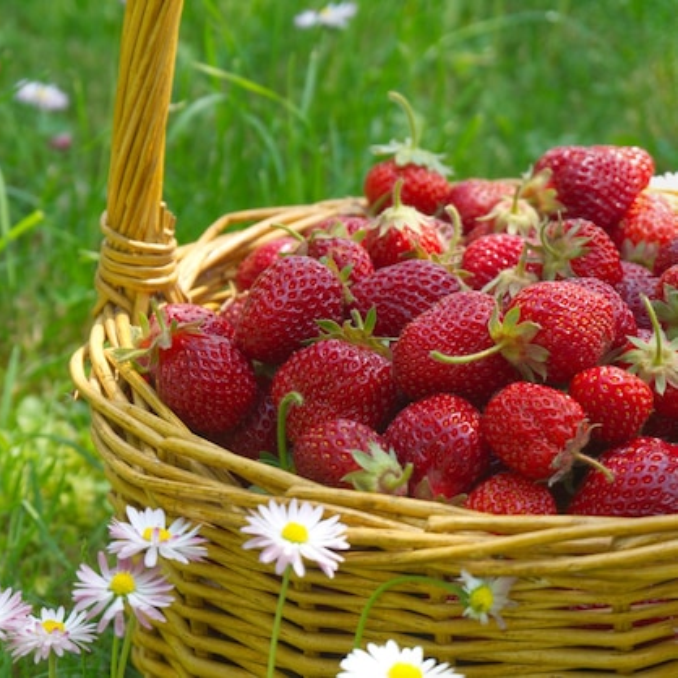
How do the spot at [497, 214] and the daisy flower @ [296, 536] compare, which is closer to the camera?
The daisy flower @ [296, 536] is closer to the camera.
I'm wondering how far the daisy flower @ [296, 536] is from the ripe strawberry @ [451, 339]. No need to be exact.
I'd say 10 centimeters.
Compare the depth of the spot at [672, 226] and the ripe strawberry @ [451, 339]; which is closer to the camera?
The ripe strawberry @ [451, 339], it seems.
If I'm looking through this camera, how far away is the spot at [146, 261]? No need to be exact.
Estimated at 63 centimeters.
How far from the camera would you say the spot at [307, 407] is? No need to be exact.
Estimated at 57 centimeters.
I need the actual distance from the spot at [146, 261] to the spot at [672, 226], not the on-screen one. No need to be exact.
Close to 17 centimeters.
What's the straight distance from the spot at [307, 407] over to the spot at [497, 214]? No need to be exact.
Roughly 12 centimeters.
